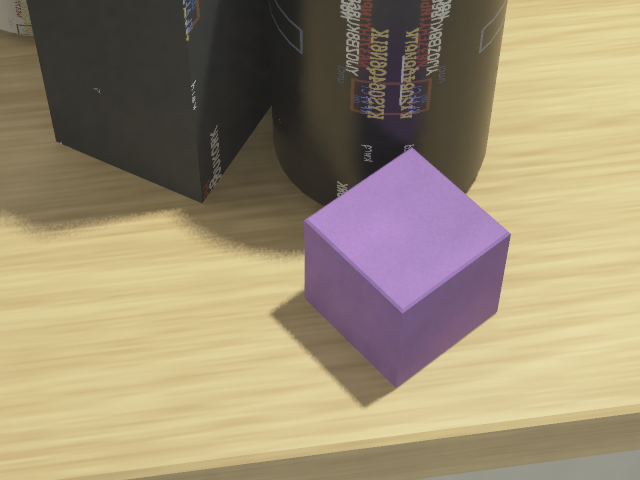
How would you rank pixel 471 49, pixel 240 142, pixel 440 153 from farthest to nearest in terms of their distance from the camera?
pixel 240 142 > pixel 440 153 > pixel 471 49

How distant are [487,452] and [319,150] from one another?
112mm

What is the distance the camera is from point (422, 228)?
0.474m

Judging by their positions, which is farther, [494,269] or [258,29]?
[258,29]

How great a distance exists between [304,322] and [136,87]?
0.094 meters

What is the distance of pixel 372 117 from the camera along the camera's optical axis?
48.2 cm

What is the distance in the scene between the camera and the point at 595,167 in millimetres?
546

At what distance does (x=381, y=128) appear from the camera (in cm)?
48.6

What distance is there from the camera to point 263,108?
1.819 ft

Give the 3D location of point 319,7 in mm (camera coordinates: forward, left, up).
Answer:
(452, 0, 68)

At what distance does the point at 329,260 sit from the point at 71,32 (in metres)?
0.111

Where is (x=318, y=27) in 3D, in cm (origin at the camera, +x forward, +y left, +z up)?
(45.9, 0.0, 6.3)

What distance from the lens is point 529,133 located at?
0.555m

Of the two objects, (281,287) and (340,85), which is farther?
(281,287)

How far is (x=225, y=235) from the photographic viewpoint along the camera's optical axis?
528 mm

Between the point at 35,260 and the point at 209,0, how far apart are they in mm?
113

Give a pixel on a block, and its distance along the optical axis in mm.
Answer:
[404,265], 466 mm

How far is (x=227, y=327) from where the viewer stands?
1.660 feet
